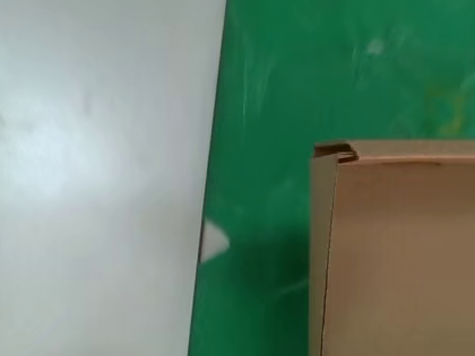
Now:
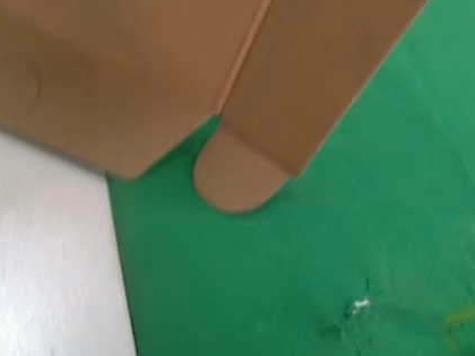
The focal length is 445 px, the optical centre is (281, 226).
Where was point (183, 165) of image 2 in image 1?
out of view
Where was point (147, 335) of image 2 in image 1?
out of view
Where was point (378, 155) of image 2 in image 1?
out of view
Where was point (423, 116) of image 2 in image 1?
out of view
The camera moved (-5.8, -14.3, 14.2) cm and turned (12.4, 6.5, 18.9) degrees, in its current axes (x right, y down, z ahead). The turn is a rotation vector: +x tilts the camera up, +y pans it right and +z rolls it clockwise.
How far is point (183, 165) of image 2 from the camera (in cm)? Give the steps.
Match in image 1: out of view, so can't triangulate
Depth by eye ≈ 23.0 cm
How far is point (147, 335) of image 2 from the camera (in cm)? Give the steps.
Match in image 1: out of view, so can't triangulate
Depth by eye ≈ 18.5 cm
